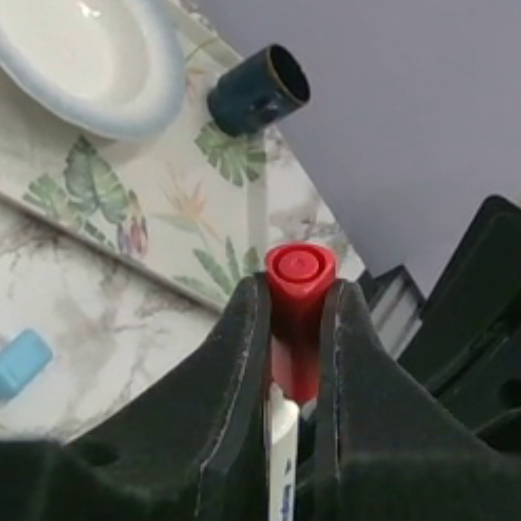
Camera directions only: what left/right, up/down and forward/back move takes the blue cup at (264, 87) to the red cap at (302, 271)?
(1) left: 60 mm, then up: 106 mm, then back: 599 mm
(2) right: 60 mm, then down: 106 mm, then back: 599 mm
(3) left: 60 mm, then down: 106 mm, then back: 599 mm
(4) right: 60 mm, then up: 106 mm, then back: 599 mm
2
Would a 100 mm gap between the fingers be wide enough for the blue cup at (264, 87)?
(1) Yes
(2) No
1
